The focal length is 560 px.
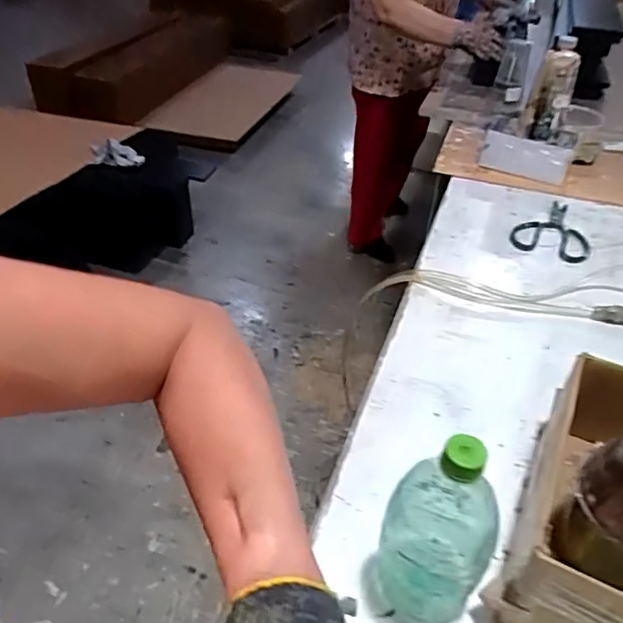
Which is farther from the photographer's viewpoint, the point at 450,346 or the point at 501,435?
the point at 450,346

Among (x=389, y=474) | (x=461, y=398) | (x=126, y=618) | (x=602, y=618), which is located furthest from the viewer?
(x=126, y=618)

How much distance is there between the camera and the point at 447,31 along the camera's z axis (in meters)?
1.617

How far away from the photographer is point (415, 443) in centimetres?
64.0

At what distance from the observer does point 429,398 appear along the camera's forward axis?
0.695m

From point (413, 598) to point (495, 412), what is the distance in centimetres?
26.4

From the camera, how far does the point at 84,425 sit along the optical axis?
1.709m

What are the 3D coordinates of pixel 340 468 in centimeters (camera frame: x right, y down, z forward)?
(3.2, 17.4, 61.8)

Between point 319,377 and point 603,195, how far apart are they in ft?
3.532

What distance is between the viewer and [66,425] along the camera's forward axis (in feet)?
5.612

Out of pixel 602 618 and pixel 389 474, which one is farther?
pixel 389 474

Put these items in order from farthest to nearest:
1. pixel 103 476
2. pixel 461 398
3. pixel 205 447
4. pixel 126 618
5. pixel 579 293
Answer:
pixel 103 476
pixel 126 618
pixel 579 293
pixel 461 398
pixel 205 447

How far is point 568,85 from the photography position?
3.408ft

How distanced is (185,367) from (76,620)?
1254mm

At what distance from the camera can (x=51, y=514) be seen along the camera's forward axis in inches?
59.03

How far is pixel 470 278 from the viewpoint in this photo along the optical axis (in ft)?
2.877

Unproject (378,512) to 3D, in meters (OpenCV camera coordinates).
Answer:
(0.069, 0.207, 0.573)

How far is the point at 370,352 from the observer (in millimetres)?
1998

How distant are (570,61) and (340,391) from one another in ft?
3.864

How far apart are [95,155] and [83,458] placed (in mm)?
1422

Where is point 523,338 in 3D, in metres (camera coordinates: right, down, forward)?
(0.296, 0.039, 0.783)

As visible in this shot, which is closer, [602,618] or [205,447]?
[205,447]

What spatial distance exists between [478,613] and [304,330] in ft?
5.298
